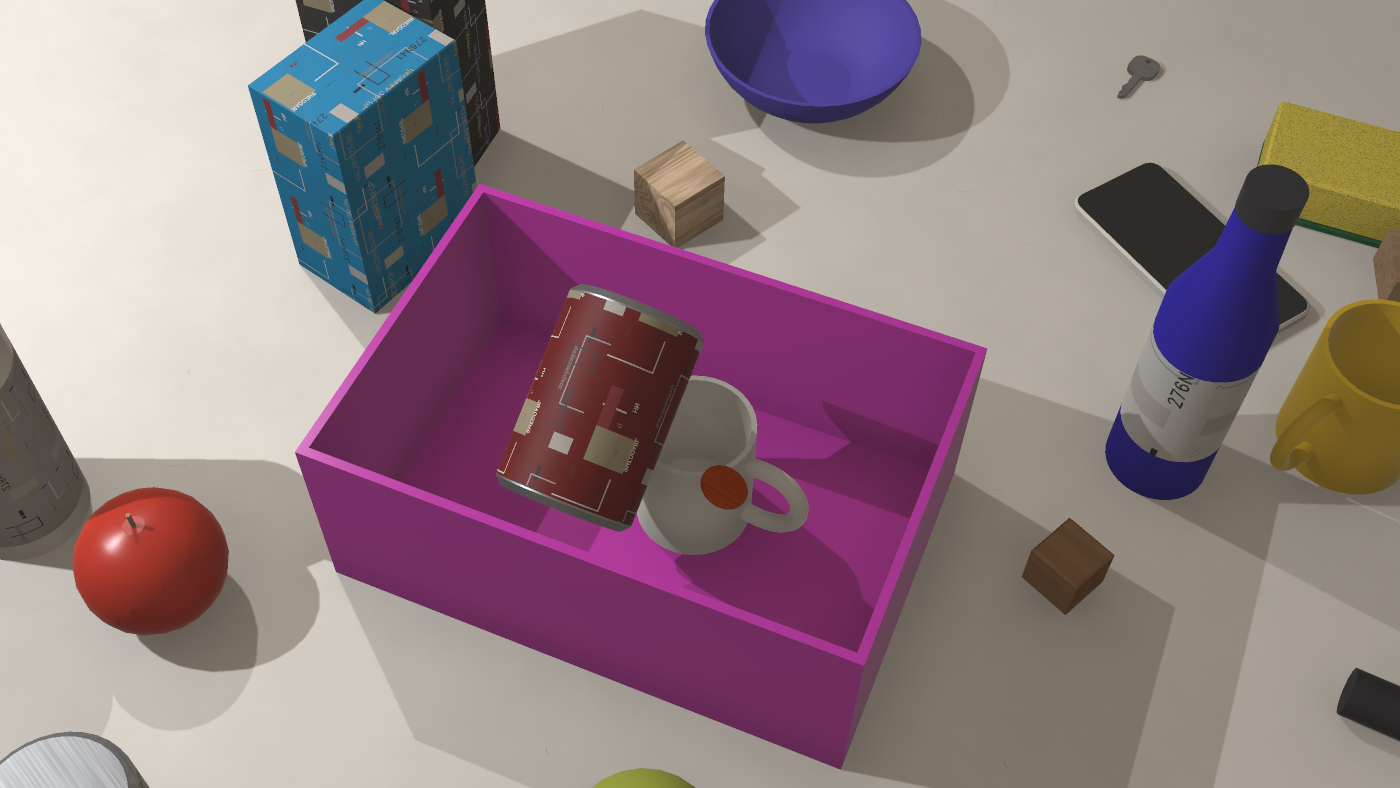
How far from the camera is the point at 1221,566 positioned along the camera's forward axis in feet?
2.922

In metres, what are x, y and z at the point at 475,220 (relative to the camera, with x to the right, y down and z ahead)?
(-0.127, -0.098, 0.891)

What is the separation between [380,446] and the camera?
2.849ft

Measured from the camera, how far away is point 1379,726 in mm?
819

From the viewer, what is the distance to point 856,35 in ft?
3.707

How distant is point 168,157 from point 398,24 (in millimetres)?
244

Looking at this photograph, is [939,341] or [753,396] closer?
[939,341]

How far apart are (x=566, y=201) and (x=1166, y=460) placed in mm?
422

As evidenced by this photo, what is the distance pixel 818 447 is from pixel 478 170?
1.037ft

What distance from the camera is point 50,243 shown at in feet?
3.345

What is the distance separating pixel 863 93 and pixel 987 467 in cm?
31.6

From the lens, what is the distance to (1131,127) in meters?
1.099

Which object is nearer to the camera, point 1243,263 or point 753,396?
point 1243,263

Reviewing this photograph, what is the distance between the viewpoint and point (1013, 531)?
90.2cm

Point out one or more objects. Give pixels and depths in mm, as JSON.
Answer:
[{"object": "mug", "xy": [697, 447], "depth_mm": 911}, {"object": "can", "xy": [600, 407], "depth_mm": 768}]

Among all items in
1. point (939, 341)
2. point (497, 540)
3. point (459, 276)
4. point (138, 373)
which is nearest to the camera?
point (497, 540)

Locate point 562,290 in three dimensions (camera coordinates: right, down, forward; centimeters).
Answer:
(-8.2, -6.1, 93.1)

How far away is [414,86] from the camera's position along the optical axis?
0.901m
